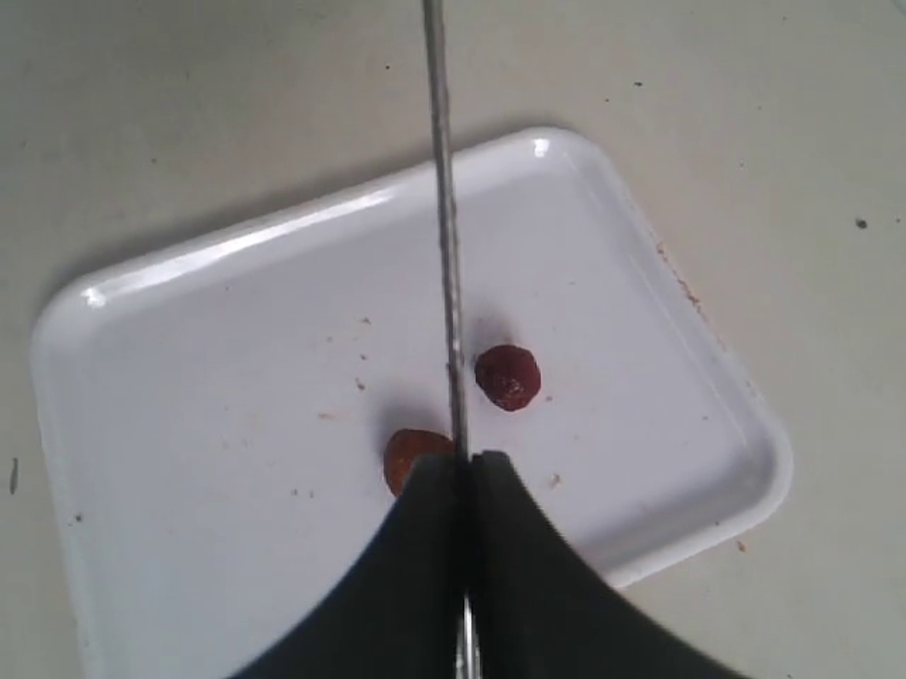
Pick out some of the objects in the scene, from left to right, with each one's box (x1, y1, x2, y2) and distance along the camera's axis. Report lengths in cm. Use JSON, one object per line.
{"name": "white plastic tray", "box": [33, 129, 791, 679], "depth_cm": 28.0}
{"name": "dark red berry", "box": [476, 345, 541, 412], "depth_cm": 26.4}

